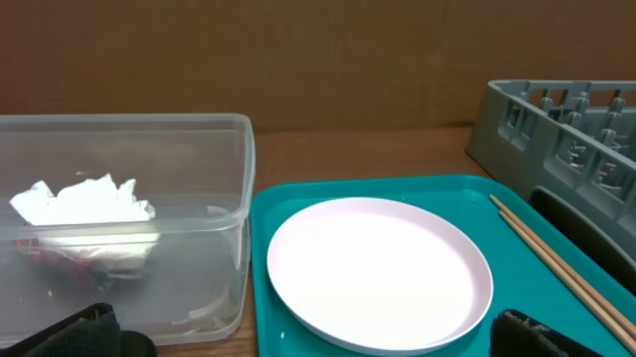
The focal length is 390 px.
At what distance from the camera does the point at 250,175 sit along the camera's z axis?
280 millimetres

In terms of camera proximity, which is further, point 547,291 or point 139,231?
point 547,291

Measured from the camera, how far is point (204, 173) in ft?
1.31

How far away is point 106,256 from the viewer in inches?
9.01

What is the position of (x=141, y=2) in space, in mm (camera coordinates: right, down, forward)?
(-229, -227, 500)

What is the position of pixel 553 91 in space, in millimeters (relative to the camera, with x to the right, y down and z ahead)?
(349, -129, 584)

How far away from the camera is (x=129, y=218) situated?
12.41 inches

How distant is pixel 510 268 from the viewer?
1.183 feet

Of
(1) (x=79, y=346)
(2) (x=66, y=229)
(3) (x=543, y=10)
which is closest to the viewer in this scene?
(1) (x=79, y=346)

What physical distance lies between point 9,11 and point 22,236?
16.76 inches

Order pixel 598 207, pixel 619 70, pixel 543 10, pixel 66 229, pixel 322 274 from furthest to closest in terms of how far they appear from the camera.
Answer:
1. pixel 619 70
2. pixel 543 10
3. pixel 598 207
4. pixel 322 274
5. pixel 66 229

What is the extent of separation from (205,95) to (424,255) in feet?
1.28

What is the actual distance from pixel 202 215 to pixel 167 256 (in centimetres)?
16.8

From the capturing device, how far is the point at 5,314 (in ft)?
0.79

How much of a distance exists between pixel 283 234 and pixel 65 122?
22.9 centimetres

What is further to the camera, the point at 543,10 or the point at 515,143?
the point at 543,10

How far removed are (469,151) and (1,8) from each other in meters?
0.65

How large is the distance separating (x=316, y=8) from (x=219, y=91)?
181mm

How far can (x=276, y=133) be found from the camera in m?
0.61

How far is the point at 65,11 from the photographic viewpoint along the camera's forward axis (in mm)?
490

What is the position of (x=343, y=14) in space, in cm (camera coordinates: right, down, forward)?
(3.6, -22.9, 55.1)

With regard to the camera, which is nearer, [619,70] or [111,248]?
[111,248]

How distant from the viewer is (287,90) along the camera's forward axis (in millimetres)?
590
